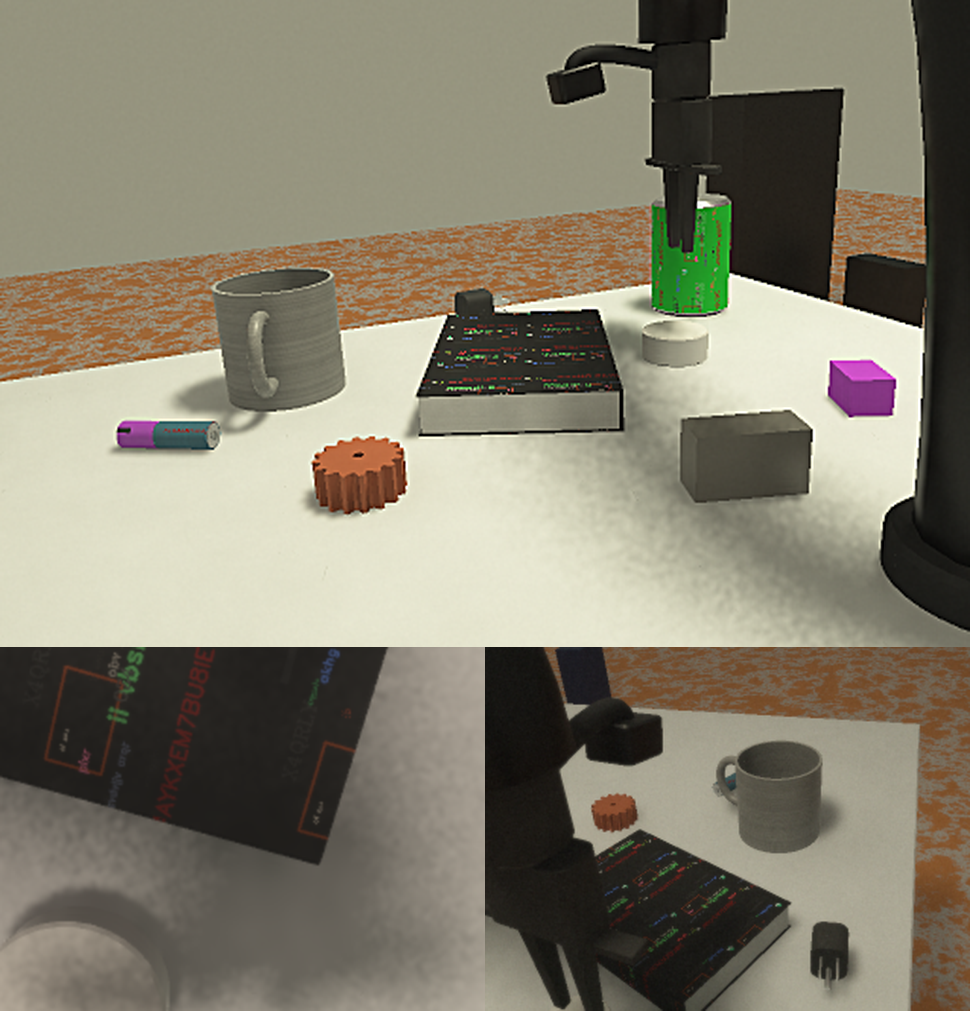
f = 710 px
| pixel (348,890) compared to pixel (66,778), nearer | pixel (66,778) |
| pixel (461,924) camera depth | 8 in |
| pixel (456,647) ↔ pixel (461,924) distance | 3 in |
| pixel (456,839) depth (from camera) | 8 in |
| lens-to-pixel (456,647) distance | 8 in |
